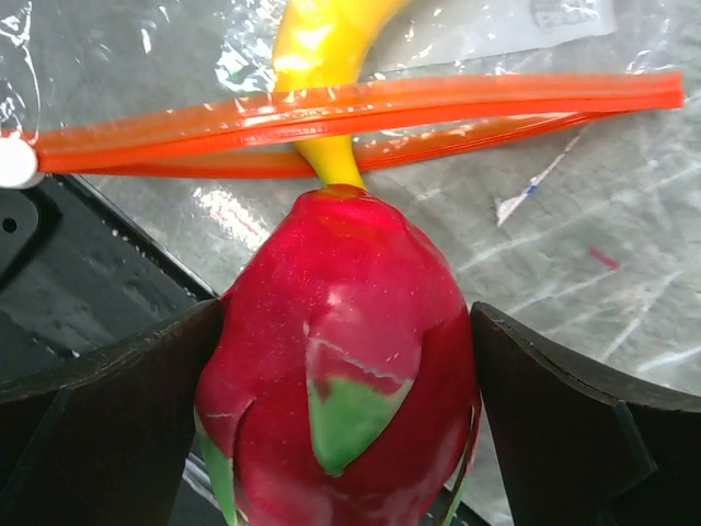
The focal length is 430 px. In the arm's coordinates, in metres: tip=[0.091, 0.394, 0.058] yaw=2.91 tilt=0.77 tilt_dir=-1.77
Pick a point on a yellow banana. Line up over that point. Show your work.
Yellow banana: pixel (324, 38)
Going straight down, the gripper lands at: (343, 314)
Gap right in the image ≈ -0.007 m
Gap up in the image ≈ 0.096 m
Image right, in the arm's axes = (cos(yaw), sin(yaw)) = (cos(2.91), sin(2.91)) = (-0.973, 0.230)
Image up, in the arm's axes = (-sin(yaw), cos(yaw)) = (-0.230, -0.973)
Move = gap right × image right + gap up × image up = -0.007 × (-0.973, 0.230) + 0.096 × (-0.230, -0.973) = (-0.015, -0.095) m
New position = tip + move = (0.091, 0.394) + (-0.015, -0.095) = (0.076, 0.299) m
Distance to move = √((-0.015)² + (-0.095)²) = 0.096 m
Lined up to begin with (within 0.02 m)? 0.096 ≥ 0.02, so no
